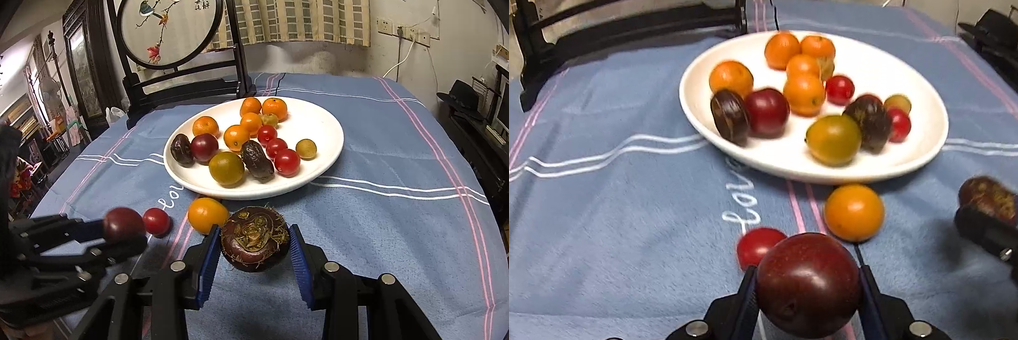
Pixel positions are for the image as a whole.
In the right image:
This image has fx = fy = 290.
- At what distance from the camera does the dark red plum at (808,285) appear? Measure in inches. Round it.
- I'd say 4 inches.
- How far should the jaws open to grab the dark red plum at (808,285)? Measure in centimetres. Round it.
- I'd say 4 centimetres.
